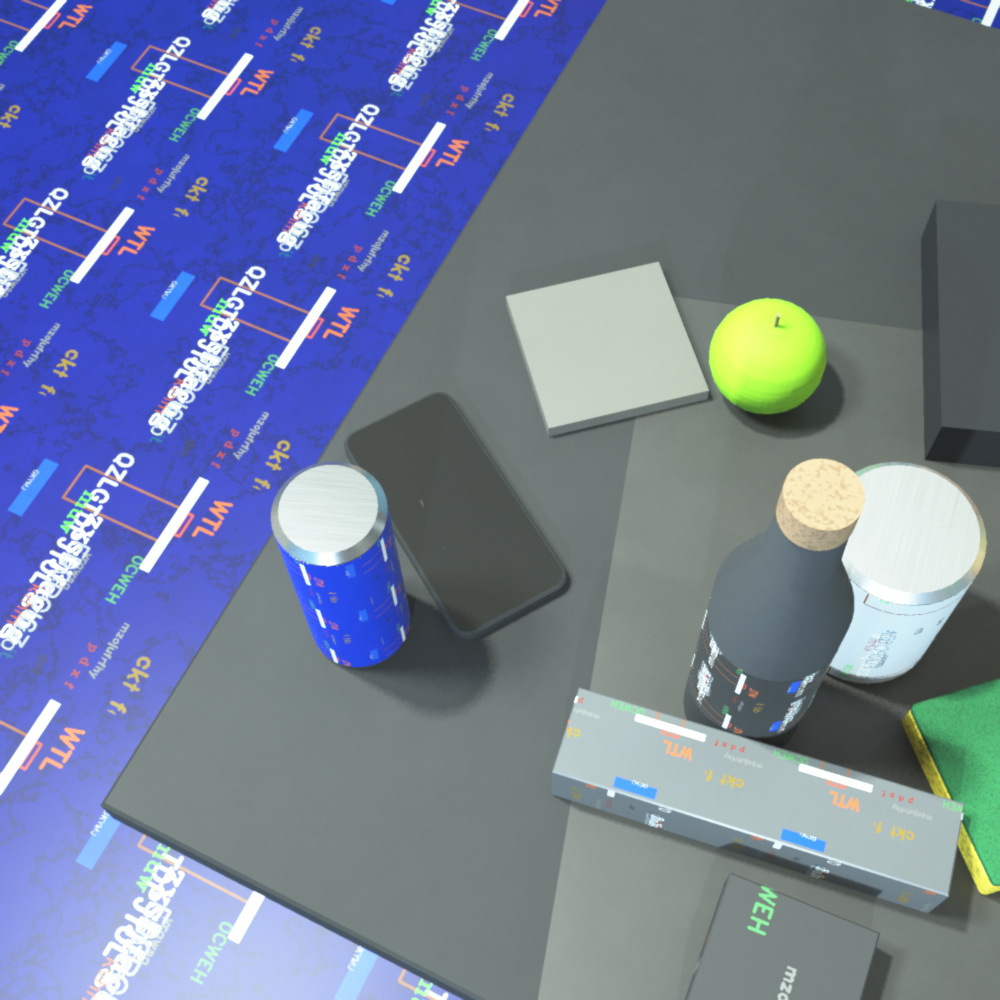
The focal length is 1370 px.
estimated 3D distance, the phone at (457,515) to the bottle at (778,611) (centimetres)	24.5
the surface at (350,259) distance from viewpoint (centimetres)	193.1
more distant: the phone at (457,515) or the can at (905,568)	phone
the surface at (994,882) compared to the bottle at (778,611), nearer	bottle at (778,611)
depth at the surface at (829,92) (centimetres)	90.7
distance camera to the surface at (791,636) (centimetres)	56.4
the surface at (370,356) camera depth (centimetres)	185.4
